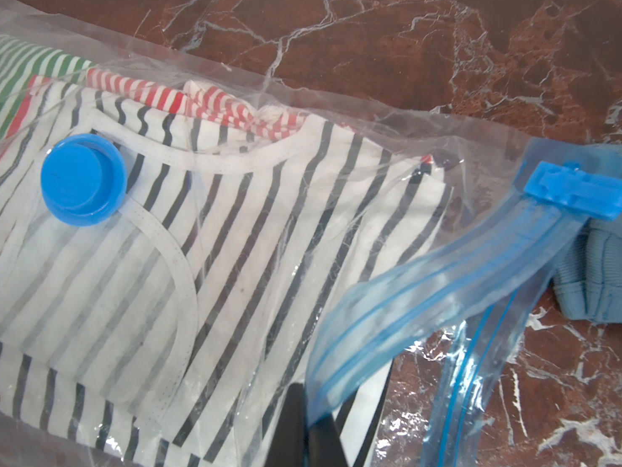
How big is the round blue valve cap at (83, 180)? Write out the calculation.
Real size ~ 5.2 cm
Endpoints: (76, 135), (91, 225)
Size in pixels = sqrt((91 - 76)**2 + (225 - 135)**2) = 91 px
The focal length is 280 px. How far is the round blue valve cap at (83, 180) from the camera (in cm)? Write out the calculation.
Depth = focal length * real size / size in pixels = 280 * 5.2 / 91 = 16.0 cm
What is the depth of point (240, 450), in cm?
15.5
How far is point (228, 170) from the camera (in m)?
0.180
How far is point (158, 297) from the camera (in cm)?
16.8
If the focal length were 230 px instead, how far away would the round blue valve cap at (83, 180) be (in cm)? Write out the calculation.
Depth = focal length * real size / size in pixels = 230 * 5.2 / 91 = 13.1 cm
